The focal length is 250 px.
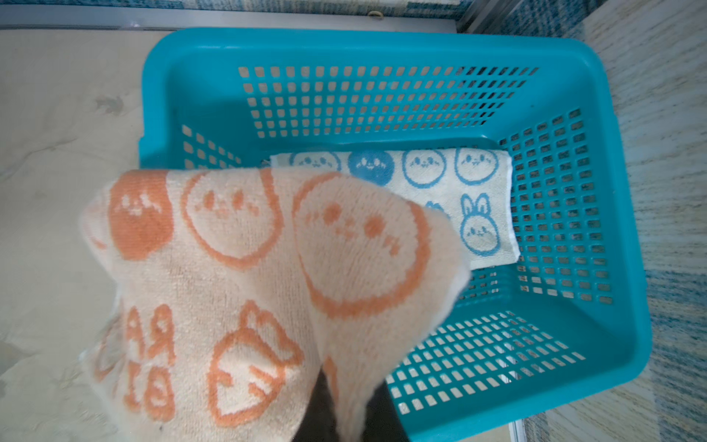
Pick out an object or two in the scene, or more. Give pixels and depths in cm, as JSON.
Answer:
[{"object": "folded orange-rabbit towel", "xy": [249, 286], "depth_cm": 11.6}, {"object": "blue basket", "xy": [382, 41], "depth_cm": 17.4}, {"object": "folded blue-rabbit towel", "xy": [440, 183], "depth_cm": 25.3}]

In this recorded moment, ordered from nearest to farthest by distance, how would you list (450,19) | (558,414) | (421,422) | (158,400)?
(158,400) < (421,422) < (558,414) < (450,19)

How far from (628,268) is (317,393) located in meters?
0.274

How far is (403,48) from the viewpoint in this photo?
0.177 m

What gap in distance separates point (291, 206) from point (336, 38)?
12.4 centimetres

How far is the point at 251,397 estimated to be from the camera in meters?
0.115

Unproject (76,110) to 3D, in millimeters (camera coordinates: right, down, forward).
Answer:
(-253, -93, 230)

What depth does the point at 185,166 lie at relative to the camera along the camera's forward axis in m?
0.160

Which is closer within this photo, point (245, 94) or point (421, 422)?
point (421, 422)

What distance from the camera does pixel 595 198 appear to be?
21.9 cm

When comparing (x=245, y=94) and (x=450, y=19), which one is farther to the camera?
(x=450, y=19)

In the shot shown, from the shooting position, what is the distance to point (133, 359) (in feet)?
0.376

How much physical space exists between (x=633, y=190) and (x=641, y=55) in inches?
3.89

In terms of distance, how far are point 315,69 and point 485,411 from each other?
255 millimetres

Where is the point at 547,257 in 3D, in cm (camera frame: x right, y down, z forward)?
(20.5, 3.8, 25.8)

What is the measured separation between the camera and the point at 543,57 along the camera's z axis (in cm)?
20.5

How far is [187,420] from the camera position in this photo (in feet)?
0.373

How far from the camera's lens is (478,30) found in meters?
0.319
